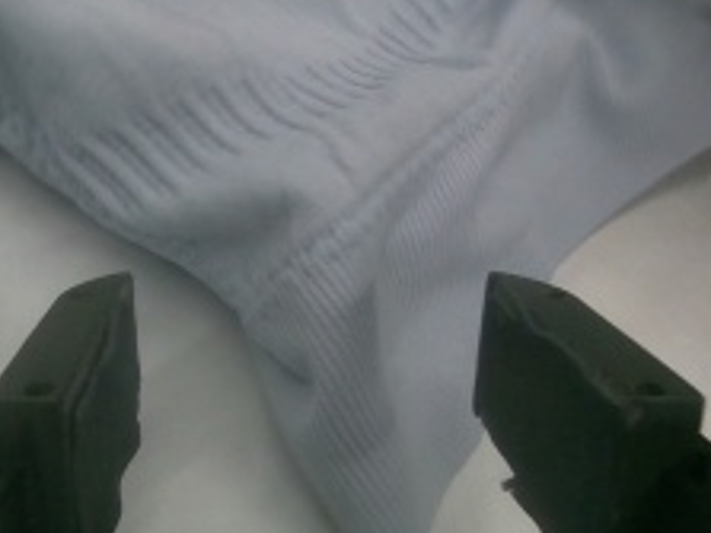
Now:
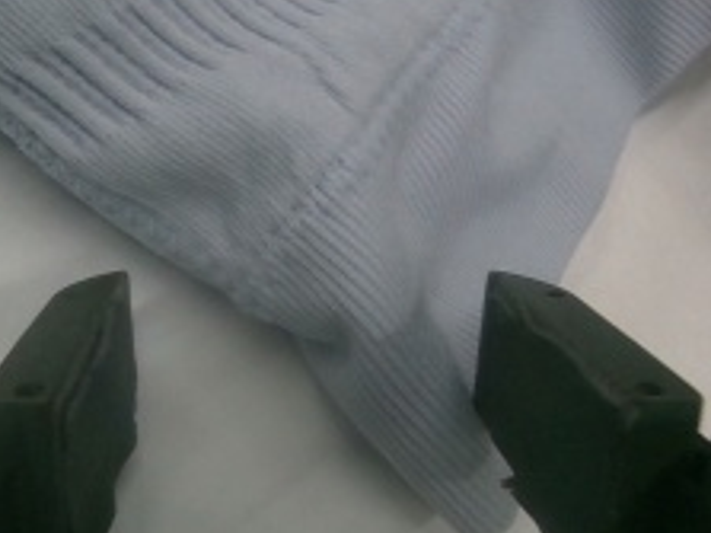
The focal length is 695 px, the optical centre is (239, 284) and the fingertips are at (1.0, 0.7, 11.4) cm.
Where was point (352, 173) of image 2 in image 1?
[339, 244]
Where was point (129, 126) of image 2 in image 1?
[165, 196]
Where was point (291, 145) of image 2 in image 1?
[293, 214]
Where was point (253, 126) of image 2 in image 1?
[266, 200]
